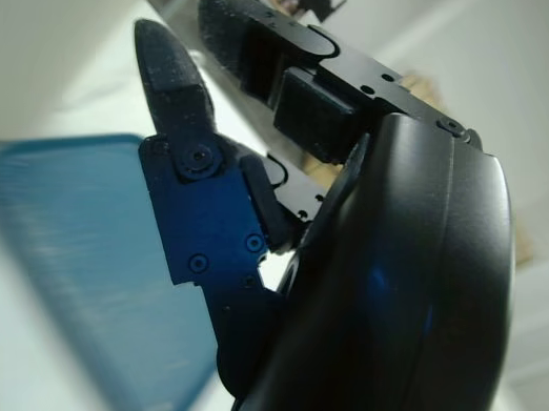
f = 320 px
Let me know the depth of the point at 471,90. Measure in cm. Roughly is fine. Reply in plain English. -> Roughly 278 centimetres from the viewpoint.
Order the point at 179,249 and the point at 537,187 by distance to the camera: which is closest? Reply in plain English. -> the point at 179,249
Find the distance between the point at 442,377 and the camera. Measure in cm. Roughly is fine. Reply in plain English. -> It's roughly 5 centimetres from the lens.
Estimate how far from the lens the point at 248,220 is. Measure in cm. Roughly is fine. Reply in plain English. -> Depth: 8 centimetres.
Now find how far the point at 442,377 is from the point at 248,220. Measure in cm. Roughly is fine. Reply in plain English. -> Estimated: 5 centimetres.
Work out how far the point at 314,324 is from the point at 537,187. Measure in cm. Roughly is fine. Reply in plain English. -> Close to 363 centimetres.
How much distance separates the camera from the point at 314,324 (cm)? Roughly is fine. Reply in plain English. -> Estimated at 6 centimetres.
